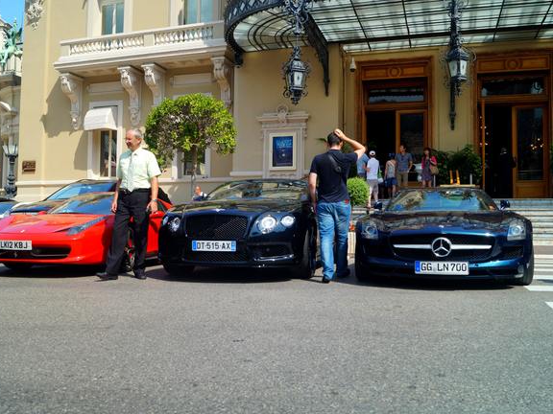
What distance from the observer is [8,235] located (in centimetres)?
682

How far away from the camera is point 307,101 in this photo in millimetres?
16596

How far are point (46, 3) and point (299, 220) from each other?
18985mm

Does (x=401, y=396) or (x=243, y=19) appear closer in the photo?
(x=401, y=396)

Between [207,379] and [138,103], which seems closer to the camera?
[207,379]

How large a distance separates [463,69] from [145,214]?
9.91 metres

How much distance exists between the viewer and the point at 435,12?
14.0m

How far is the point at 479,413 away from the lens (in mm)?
2412

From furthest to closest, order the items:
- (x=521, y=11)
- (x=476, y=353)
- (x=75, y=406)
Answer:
(x=521, y=11)
(x=476, y=353)
(x=75, y=406)

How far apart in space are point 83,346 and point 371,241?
3.55 metres

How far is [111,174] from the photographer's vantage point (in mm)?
19895

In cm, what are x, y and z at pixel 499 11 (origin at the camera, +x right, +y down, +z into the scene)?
(605, -529, 1400)

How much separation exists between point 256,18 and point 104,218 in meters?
9.09

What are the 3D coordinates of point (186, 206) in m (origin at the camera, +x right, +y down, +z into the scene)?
(-1.20, -0.01, 6.92)

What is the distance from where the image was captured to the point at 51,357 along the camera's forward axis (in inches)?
129

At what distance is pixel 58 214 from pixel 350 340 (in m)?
5.45

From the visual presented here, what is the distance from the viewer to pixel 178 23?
18571 mm

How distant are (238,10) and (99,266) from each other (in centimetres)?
902

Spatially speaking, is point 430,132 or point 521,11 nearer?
point 521,11

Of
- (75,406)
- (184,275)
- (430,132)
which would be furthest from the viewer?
(430,132)

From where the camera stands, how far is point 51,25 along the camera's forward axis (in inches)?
810

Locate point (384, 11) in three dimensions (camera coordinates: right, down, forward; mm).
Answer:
(2922, -5312, 13966)

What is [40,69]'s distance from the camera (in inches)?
805
